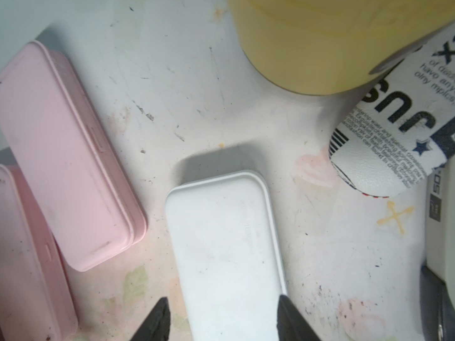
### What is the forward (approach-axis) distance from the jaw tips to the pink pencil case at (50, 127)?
Approximately 5.4 inches.

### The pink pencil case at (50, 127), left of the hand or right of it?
Left.

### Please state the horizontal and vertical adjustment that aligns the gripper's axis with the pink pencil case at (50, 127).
Left by 6.3 inches, then up by 1.7 inches.

